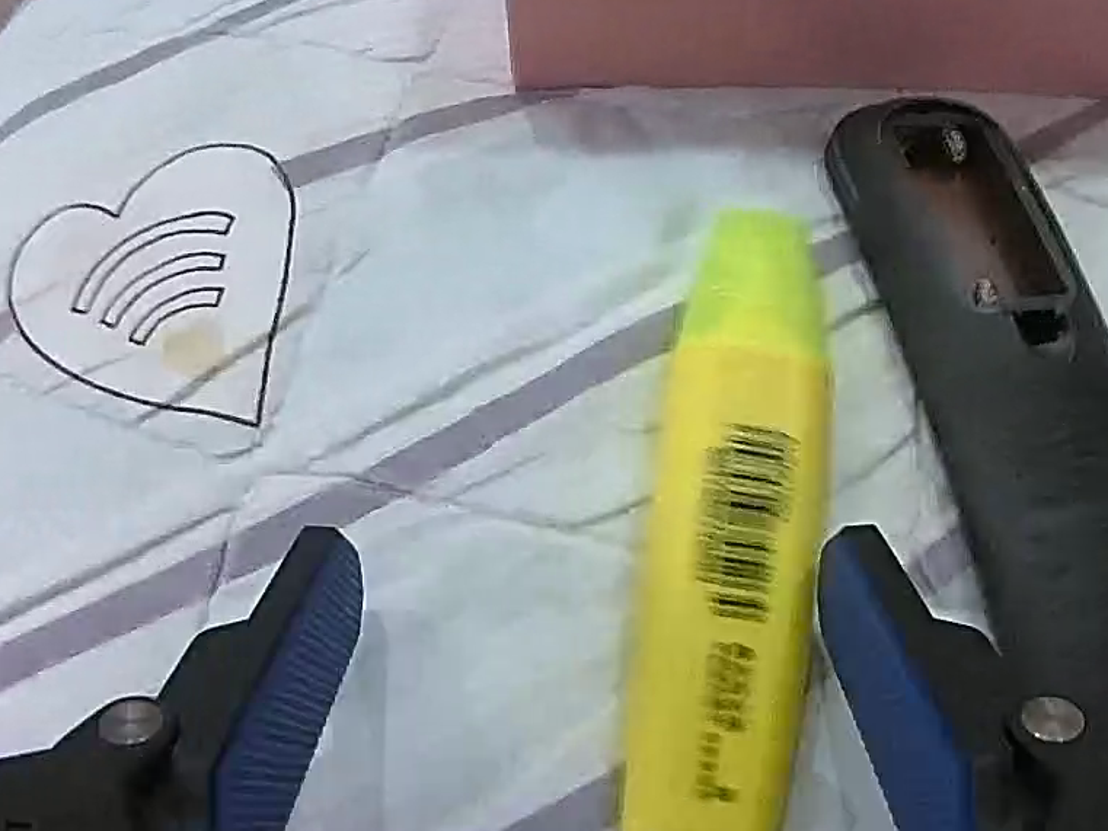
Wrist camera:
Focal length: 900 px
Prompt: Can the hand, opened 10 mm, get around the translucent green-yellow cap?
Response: no

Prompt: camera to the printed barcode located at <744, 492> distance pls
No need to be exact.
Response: 124 mm

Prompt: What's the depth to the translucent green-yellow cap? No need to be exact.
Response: 144 mm

